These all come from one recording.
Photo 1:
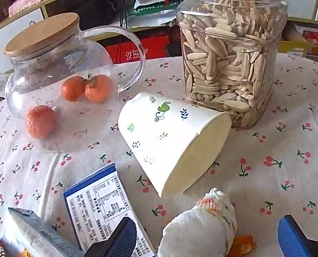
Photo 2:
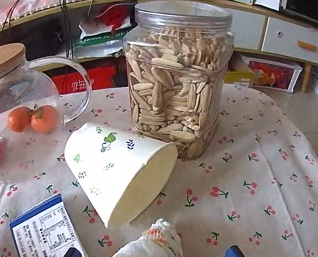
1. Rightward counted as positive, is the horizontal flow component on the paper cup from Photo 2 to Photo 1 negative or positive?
positive
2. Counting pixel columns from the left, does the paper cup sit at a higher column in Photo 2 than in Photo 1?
no
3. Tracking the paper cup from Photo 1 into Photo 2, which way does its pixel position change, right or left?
left
